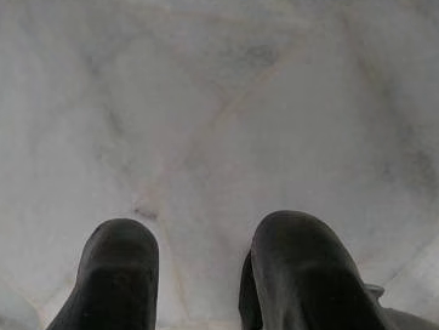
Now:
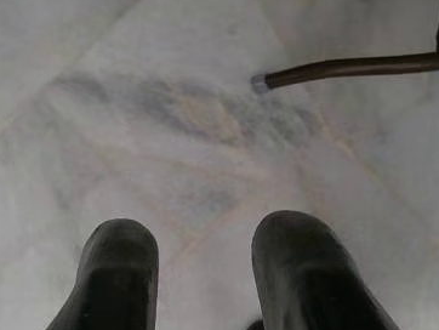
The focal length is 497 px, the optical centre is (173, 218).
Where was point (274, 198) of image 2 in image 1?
[318, 50]
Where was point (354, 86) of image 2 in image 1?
out of view
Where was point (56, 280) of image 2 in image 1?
[92, 150]
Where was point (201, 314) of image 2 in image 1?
[246, 176]
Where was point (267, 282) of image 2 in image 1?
on the gripper
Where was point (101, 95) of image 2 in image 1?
out of view
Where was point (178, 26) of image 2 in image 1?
out of view
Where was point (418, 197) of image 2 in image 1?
out of view
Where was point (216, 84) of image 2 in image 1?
out of view
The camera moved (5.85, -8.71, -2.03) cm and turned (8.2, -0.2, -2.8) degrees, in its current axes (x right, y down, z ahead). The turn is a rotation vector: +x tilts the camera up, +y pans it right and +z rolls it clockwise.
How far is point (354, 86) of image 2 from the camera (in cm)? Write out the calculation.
In image 1: out of view, so can't triangulate
Estimated depth ~ 68.4 cm
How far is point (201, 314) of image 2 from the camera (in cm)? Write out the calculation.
In image 1: (246, 176)
Lens distortion: small
Without the rotation = (246, 176) rotated by (-8.2, 0.2, 2.8) degrees = (248, 251)
Shift in y = 251 - 314 = -63 px
Pixels from centre = 251 - 218 = 33 px
Depth = (focal length * move down - pixels from centre * move ahead) / shift = (497 * (-8.71) - 33 * (-2.03)) / (-63) = (-4328.87 - (-66.99)) / (-63) = -4261.88 / (-63) = 67.6 cm
